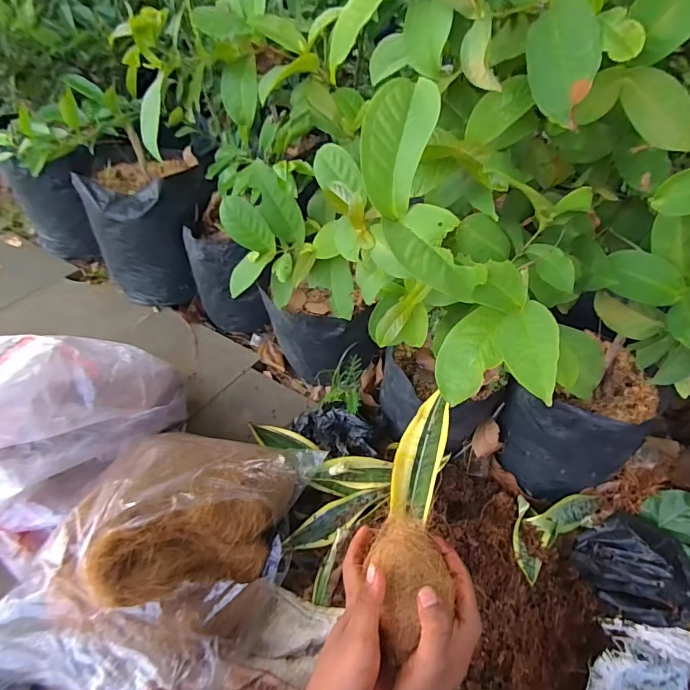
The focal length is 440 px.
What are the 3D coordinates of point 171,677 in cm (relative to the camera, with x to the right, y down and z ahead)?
(-20.1, 39.3, 48.7)

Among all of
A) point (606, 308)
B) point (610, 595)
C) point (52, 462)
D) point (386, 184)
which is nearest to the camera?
point (386, 184)

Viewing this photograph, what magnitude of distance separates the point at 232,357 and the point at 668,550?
87.0cm

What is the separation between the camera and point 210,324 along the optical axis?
1.094m

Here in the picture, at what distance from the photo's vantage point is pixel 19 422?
26.34 inches

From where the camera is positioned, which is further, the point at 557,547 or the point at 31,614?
the point at 557,547

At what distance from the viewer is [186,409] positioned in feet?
2.840

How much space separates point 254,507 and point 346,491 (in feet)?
0.557

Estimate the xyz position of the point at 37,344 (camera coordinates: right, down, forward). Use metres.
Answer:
(-0.441, 0.011, 0.706)

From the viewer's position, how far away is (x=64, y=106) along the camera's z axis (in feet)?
1.992

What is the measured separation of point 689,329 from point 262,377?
0.762 metres

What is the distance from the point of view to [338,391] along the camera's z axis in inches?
33.22

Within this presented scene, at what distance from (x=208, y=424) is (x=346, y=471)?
0.308 m

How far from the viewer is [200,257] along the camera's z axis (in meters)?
0.960

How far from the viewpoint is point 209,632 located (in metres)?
0.510

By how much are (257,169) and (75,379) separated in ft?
1.370

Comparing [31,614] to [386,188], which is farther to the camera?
[31,614]

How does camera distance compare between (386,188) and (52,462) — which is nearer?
(386,188)

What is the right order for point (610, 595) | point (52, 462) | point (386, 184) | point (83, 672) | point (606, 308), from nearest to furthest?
point (386, 184), point (606, 308), point (83, 672), point (610, 595), point (52, 462)

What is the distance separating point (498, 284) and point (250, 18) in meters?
0.379

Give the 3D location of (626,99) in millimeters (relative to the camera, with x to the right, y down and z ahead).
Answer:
(198, -166, 320)

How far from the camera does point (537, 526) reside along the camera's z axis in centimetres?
60.8

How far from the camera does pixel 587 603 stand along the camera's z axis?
1.813 feet
